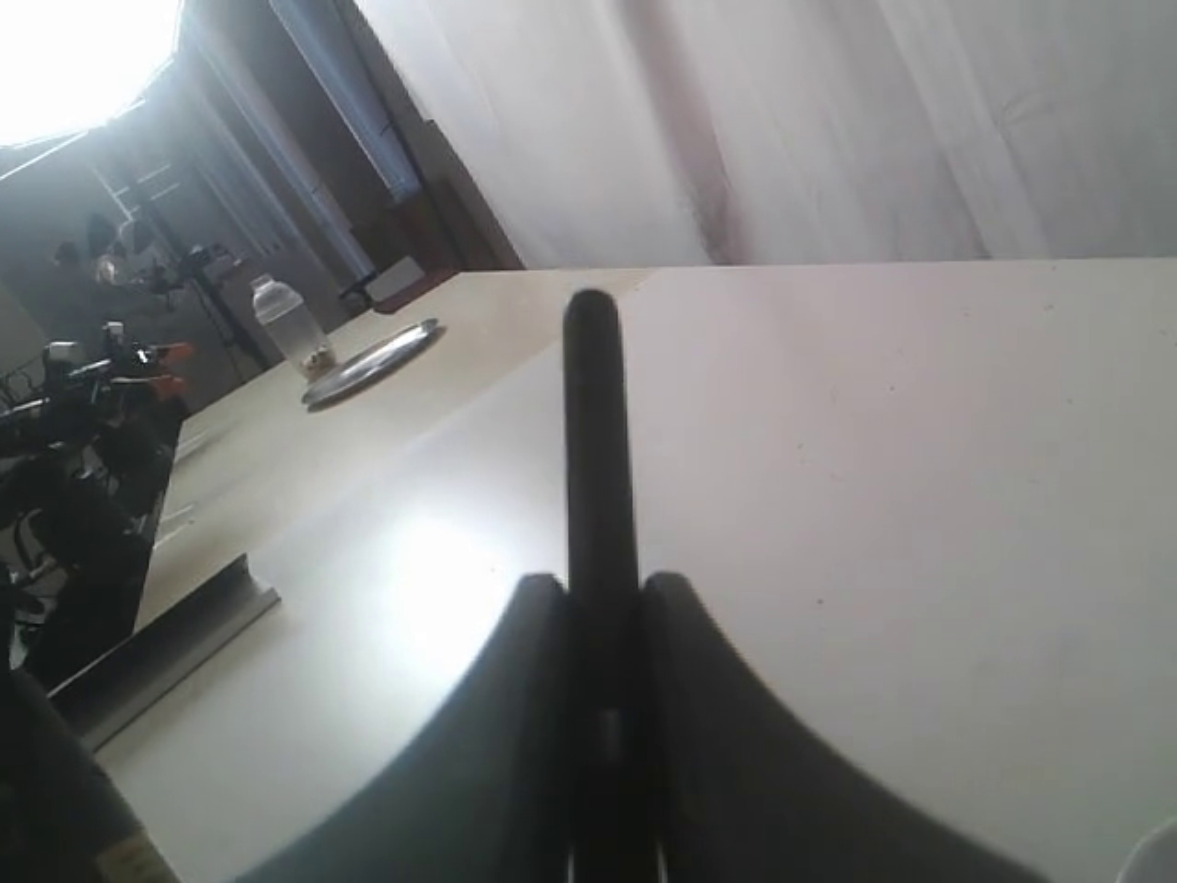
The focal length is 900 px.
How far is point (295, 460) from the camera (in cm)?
122.8
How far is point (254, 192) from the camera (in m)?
4.15
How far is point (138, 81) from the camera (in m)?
2.44
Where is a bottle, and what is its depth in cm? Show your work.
Position in the image: (280, 308)
Edge pixels: (273, 338), (310, 311)
Apparent size = sqrt((310 - 273)**2 + (338 - 311)**2) = 46 px
True size ~ 8.9 cm
Depth = focal length * true size / apparent size = 900 * 8.9 / 46 = 174.1 cm
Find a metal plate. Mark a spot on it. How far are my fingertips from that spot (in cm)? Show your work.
Where the fingertips would meet: pixel (598, 657), depth ~ 12.0 cm
Metal plate: pixel (390, 354), depth ~ 157.1 cm
Forward = object depth - fingertip depth = 157.1 - 12.0 = 145.1 cm
Right of the fingertips ~ -34.1 cm
Down from the fingertips ~ -11.8 cm
Distance = sqrt(forward**2 + right**2 + down**2) = sqrt(145.1**2 + (-34.1)**2 + (-11.8)**2) = 149.5 cm
